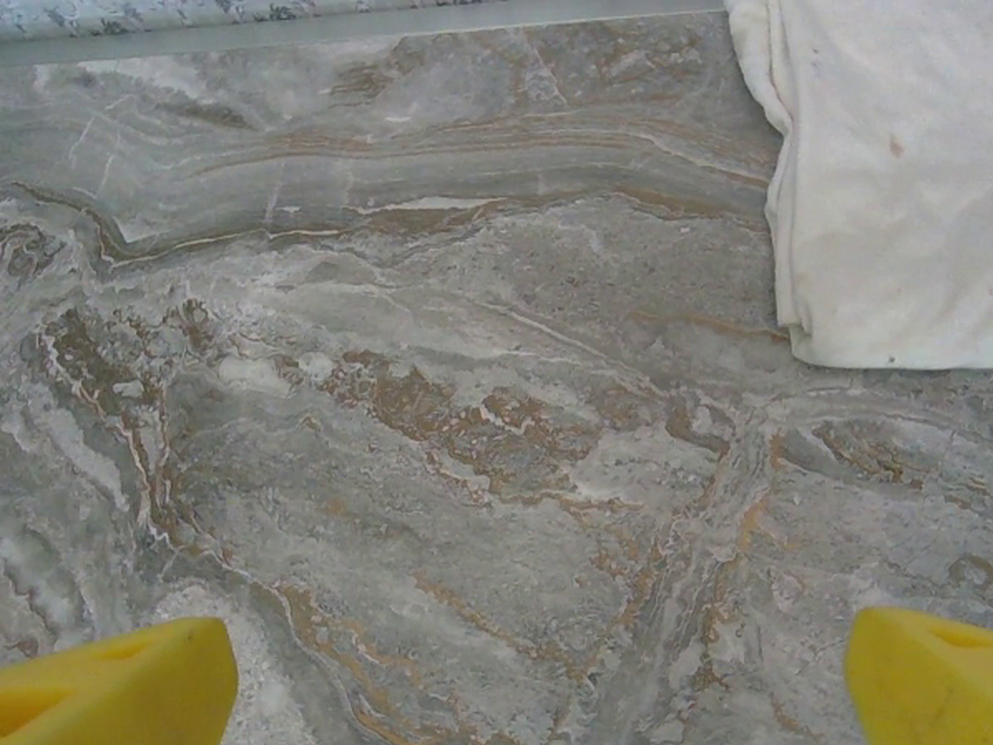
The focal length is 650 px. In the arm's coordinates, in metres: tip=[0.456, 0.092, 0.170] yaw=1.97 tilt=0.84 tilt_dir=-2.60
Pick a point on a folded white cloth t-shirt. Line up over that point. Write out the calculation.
Folded white cloth t-shirt: at (914, 185)
Where the gripper would land: (607, 652)
Error right in the image ≈ 0.133 m
Error up in the image ≈ 0.169 m
Image right, in the arm's axes = (cos(yaw), sin(yaw)) = (cos(1.97), sin(1.97)) = (-0.389, 0.921)
Image up, in the arm's axes = (-sin(yaw), cos(yaw)) = (-0.921, -0.389)
Move = error right · image right + error up · image up = 0.133 · (-0.389, 0.921) + 0.169 · (-0.921, -0.389) = (-0.207, 0.057) m
Goal = tip + move = (0.456, 0.092) + (-0.207, 0.057) = (0.249, 0.149) m
Distance to move = √((-0.207)² + 0.057²) = 0.215 m
Already lined up (within 0.02 m)? 0.215 ≥ 0.02, so no
